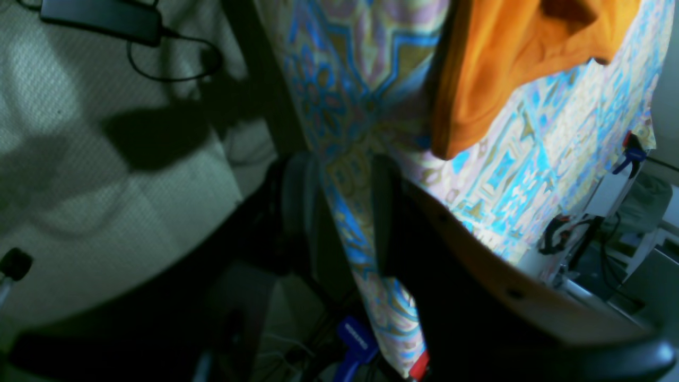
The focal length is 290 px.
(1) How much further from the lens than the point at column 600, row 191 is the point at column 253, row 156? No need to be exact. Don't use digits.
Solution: Twenty-three centimetres.
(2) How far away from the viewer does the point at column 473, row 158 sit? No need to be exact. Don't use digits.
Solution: Seventeen centimetres.
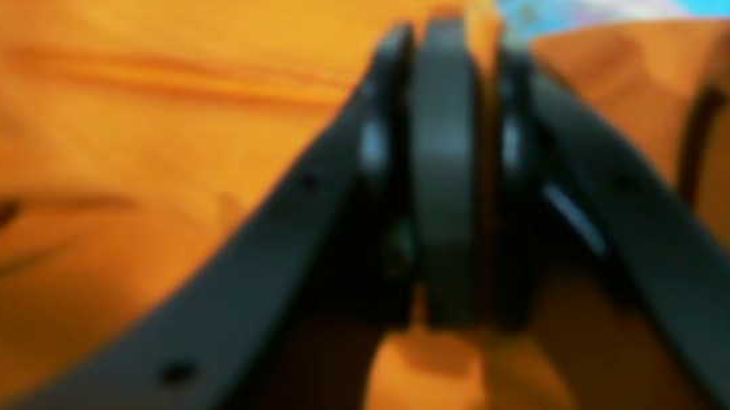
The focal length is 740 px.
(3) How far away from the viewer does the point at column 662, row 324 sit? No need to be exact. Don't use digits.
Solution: Six centimetres.
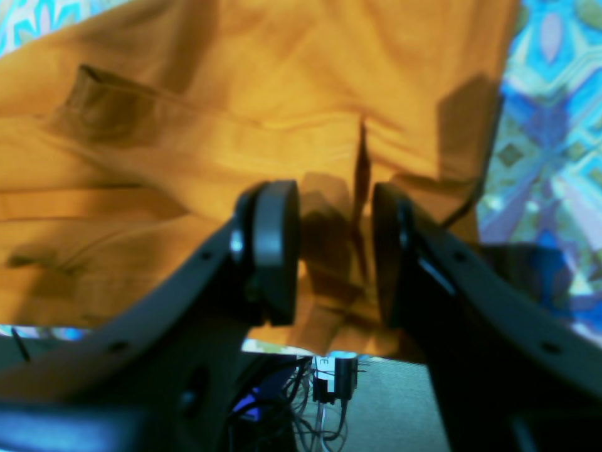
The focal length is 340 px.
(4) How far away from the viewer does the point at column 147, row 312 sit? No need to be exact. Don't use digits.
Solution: Seven centimetres.
